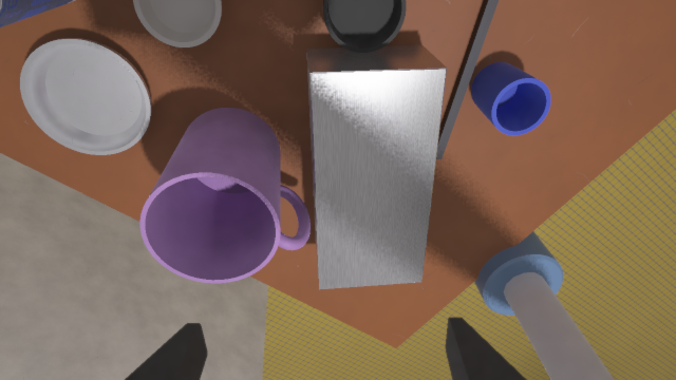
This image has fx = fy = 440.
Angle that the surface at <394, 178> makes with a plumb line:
90 deg
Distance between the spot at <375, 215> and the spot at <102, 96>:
23.7 cm
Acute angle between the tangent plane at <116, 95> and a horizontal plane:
0 deg
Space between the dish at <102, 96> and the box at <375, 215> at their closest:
12.3 cm
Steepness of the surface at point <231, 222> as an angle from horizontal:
89 deg
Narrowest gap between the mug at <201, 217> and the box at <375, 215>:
0.5 cm
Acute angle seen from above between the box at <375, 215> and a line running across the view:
89 deg
